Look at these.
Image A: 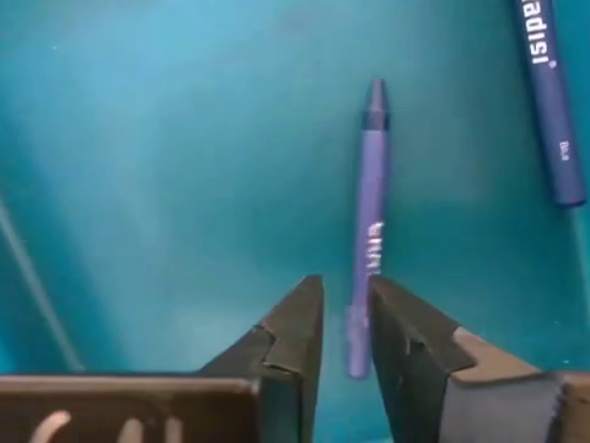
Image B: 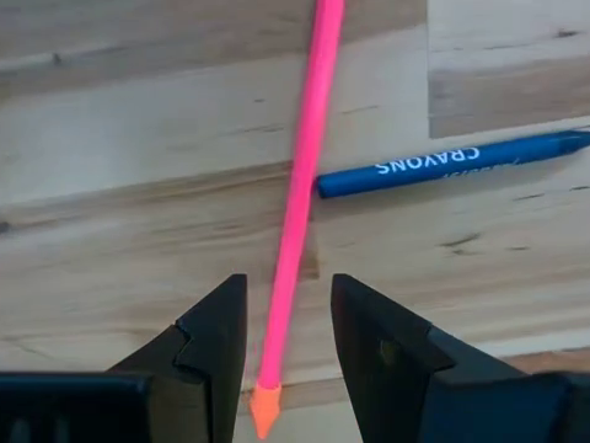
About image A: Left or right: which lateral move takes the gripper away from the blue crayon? left
